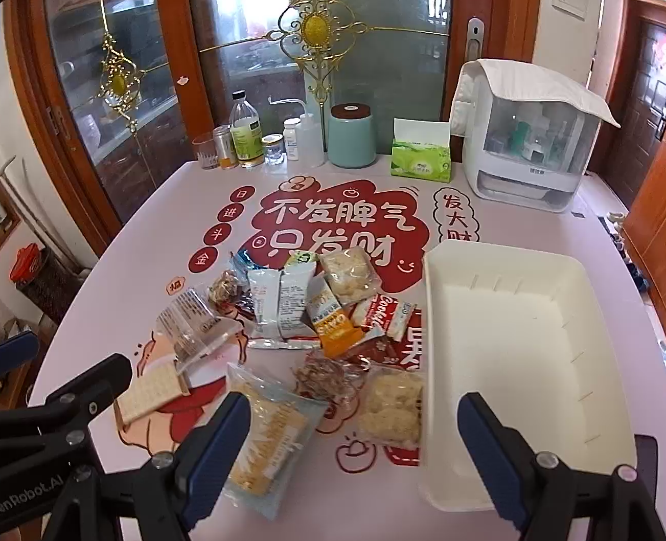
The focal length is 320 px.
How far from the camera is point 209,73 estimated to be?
65.8 cm

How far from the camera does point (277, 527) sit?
23.9 cm

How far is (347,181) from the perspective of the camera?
25.76 inches

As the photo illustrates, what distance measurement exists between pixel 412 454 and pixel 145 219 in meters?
0.72

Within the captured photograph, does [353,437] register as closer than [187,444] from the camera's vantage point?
No

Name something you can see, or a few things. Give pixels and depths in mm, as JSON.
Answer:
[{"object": "snacks", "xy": [297, 317], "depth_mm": 362}, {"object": "empty white bin", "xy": [517, 328], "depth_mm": 377}]

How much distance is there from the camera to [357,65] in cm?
61.8

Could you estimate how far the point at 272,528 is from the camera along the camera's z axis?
0.24 meters

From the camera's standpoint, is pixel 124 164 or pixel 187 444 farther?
pixel 124 164

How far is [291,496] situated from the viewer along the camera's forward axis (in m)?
0.26

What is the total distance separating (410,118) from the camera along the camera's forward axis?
2.288 feet

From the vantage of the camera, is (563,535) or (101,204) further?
(101,204)

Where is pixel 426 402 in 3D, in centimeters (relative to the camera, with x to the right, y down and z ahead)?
(9.2, 12.9, 28.0)

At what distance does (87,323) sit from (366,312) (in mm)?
509

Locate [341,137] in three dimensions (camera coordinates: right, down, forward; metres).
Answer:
(0.015, -0.292, 0.642)

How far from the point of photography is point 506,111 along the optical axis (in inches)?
17.66

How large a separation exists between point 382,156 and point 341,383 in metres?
0.58

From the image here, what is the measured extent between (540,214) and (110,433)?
870 mm
